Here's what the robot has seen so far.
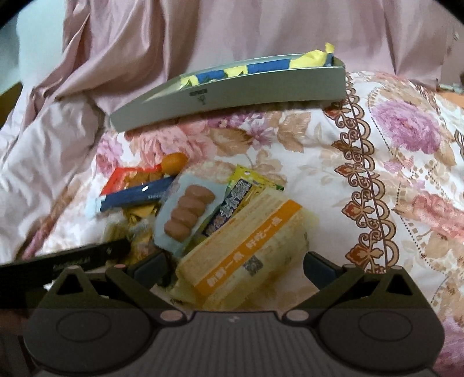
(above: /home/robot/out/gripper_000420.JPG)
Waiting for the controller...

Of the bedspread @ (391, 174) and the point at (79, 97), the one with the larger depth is the point at (79, 97).
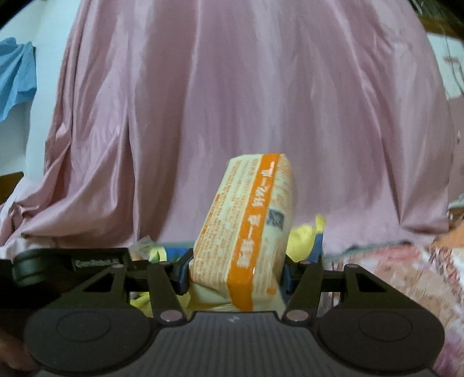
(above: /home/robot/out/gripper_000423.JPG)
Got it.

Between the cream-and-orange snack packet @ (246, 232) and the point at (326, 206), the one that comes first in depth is the cream-and-orange snack packet @ (246, 232).
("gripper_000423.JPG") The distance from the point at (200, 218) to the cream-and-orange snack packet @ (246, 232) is 41 centimetres.
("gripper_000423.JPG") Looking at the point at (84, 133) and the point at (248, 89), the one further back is the point at (84, 133).
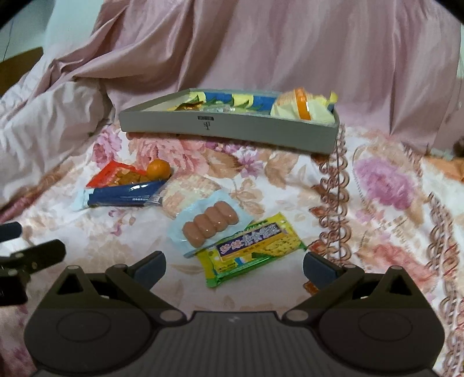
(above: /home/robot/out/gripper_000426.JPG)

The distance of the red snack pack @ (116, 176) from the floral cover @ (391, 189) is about 43 centimetres.
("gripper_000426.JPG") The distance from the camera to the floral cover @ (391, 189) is 22 centimetres.
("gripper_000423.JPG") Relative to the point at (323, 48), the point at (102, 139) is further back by 11 centimetres.
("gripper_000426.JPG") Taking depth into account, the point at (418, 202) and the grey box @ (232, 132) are 26 centimetres apart.
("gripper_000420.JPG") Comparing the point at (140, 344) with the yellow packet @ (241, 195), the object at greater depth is the yellow packet @ (241, 195).
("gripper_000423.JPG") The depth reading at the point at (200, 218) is 50 centimetres.
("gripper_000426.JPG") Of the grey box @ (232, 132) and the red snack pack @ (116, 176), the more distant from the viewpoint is the red snack pack.
